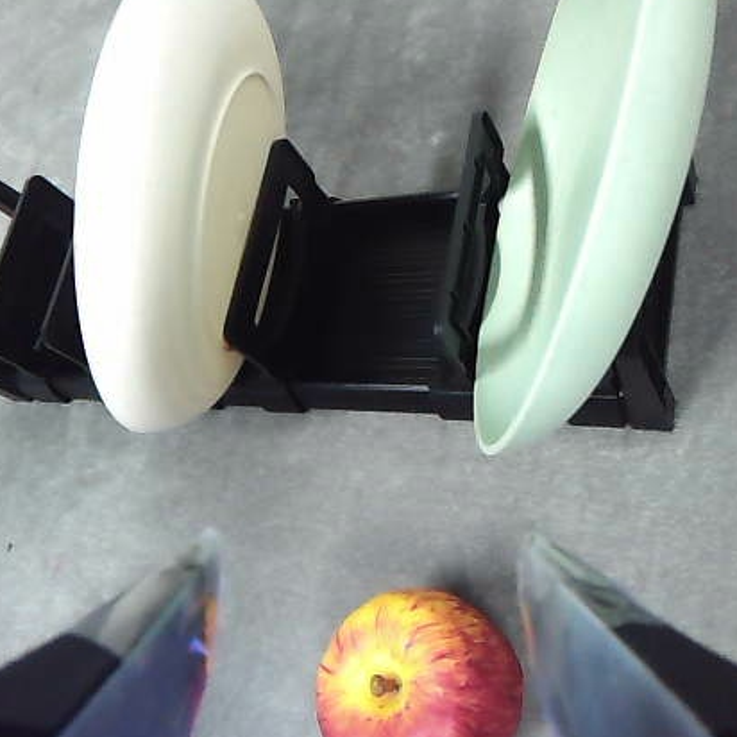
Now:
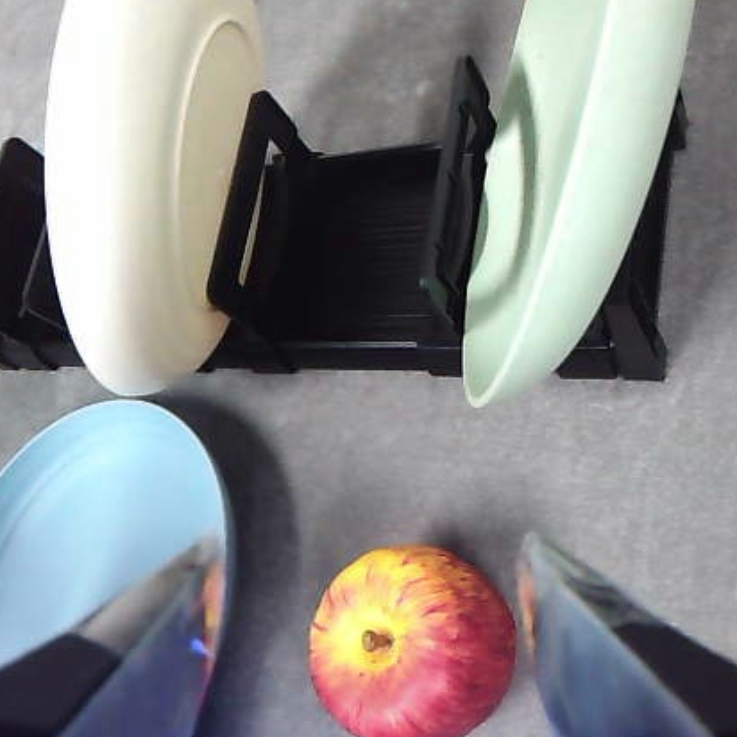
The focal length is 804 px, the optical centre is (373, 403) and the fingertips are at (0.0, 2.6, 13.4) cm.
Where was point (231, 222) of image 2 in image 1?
[249, 265]
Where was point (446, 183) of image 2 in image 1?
[461, 231]
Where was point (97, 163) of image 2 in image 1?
[124, 209]
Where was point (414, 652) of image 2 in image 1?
[422, 699]
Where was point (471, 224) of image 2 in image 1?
[483, 273]
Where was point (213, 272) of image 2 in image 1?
[230, 313]
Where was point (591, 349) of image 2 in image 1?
[602, 399]
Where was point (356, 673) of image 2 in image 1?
[364, 718]
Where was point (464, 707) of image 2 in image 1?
out of view
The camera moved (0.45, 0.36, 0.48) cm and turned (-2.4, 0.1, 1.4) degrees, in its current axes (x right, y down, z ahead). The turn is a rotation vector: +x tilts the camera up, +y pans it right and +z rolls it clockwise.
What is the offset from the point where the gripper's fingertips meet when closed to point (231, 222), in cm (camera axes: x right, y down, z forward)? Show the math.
Same point in image 1: (249, 265)
Lens distortion: small
With the camera's turn undone = (249, 265) rotated by (2.4, -0.1, -1.4) degrees = (243, 233)
Shift in x = 243 - 231 = 12 px
Pixels from centre = 243 - 373 = -130 px
Depth = (focal length * move right - pixels from centre * move ahead) / shift = (804 * 0.45 - (-130) * 0.48) / 12 = (361.8 - (-62.4)) / 12 = 424.2 / 12 = 35.4 cm
Right of the camera = (x - centre x) * depth / focal length = (231 - 373) * 35.4 / 804 = -6.3 cm
Down from the camera = (y - centre y) * depth / focal length = (222 - 403) * 35.4 / 804 = -8.0 cm
From the fingertips = (right, down, depth) - fingertips = (-6.3, -8.0, 35.4) - (0.0, 2.6, 13.4) = (-6.3, -10.6, 22.0) cm
Is that point where the fingertips would close? no
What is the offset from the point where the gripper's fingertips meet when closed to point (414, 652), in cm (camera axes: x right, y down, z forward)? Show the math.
Same point in image 1: (422, 699)
Lens distortion: small
With the camera's turn undone = (422, 699) rotated by (2.4, -0.1, -1.4) degrees = (427, 660)
Shift in x = 427 - 414 = 13 px
Pixels from centre = 427 - 373 = 54 px
Depth = (focal length * move right - pixels from centre * move ahead) / shift = (804 * 0.45 - 54 * 0.48) / 13 = (361.8 - 25.92) / 13 = 335.88 / 13 = 25.8 cm
Right of the camera = (x - centre x) * depth / focal length = (414 - 373) * 25.8 / 804 = 1.3 cm
Down from the camera = (y - centre y) * depth / focal length = (652 - 403) * 25.8 / 804 = 8.0 cm
From the fingertips = (right, down, depth) - fingertips = (1.3, 8.0, 25.8) - (0.0, 2.6, 13.4) = (1.3, 5.4, 12.4) cm
Is that point where the fingertips would close? no
